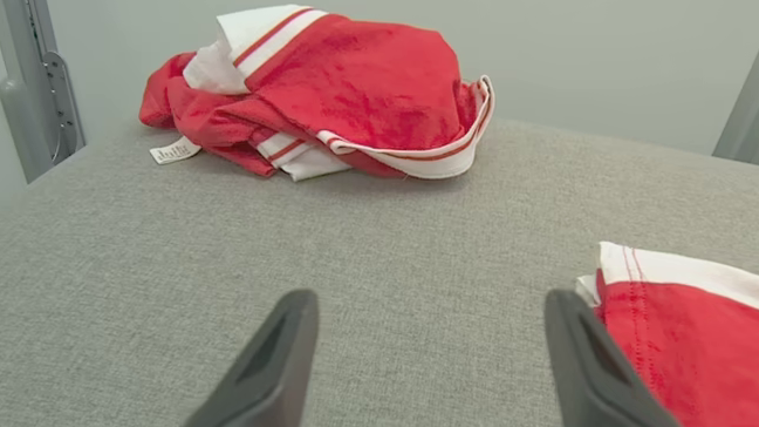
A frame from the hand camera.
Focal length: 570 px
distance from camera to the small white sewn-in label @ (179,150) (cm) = 38.5
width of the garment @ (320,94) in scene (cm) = 10.1
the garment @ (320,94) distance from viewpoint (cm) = 34.9
